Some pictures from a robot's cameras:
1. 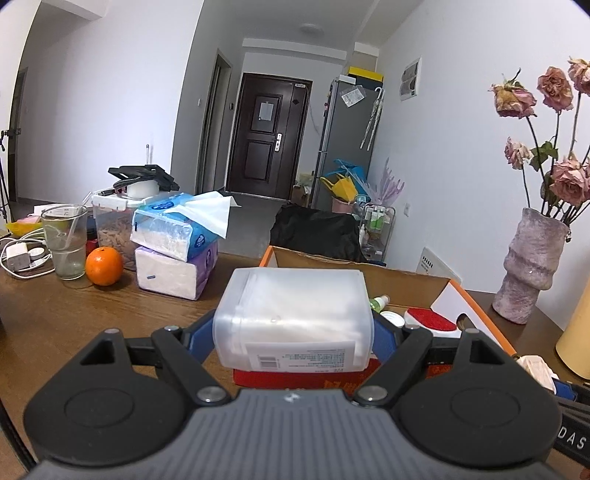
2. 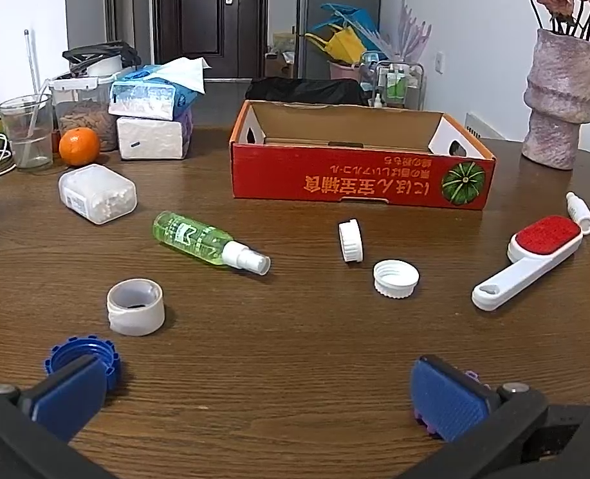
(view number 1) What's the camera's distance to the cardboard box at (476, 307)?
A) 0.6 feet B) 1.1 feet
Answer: B) 1.1 feet
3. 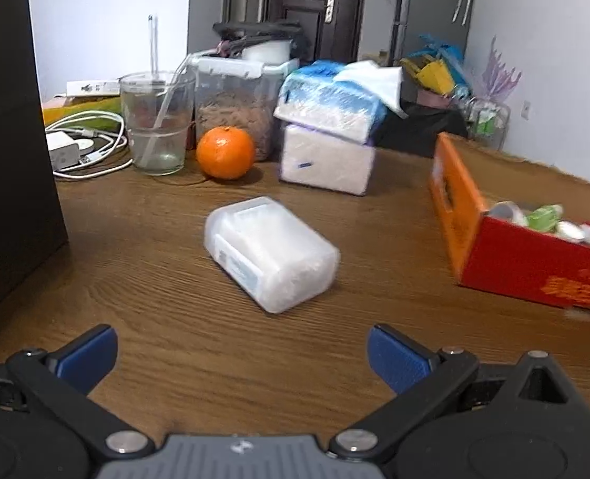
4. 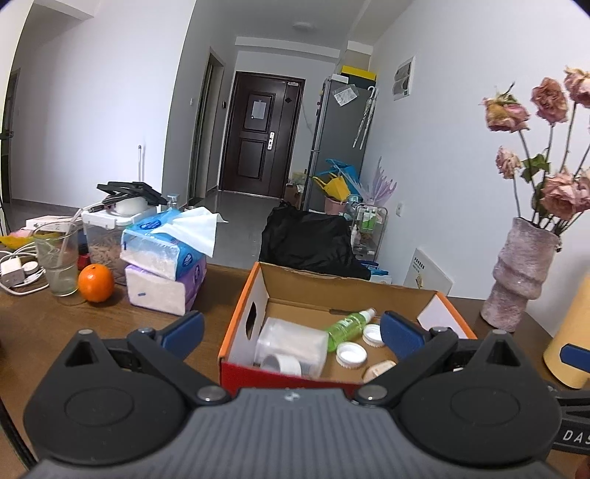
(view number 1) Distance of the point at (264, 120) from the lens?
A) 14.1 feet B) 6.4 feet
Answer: A) 14.1 feet
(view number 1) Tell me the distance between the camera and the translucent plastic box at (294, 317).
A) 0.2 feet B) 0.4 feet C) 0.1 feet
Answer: B) 0.4 feet
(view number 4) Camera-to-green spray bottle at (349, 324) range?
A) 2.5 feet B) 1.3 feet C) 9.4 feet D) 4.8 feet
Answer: B) 1.3 feet
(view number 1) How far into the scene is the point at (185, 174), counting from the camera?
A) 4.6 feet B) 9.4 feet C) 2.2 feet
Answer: B) 9.4 feet
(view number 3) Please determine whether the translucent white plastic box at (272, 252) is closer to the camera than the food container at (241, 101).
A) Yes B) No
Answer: A) Yes
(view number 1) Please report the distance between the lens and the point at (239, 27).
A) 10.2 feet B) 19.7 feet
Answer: A) 10.2 feet
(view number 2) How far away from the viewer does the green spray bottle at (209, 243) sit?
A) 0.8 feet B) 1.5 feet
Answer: B) 1.5 feet
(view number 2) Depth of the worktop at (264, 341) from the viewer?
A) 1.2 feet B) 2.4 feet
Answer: A) 1.2 feet
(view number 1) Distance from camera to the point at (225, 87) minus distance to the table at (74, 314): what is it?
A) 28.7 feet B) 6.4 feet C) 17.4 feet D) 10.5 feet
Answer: D) 10.5 feet
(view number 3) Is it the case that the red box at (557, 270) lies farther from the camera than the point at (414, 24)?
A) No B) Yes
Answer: A) No
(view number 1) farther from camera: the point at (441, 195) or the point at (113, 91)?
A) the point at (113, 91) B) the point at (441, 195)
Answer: A) the point at (113, 91)
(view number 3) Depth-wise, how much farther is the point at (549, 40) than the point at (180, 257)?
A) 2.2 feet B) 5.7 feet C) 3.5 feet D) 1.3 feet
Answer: C) 3.5 feet
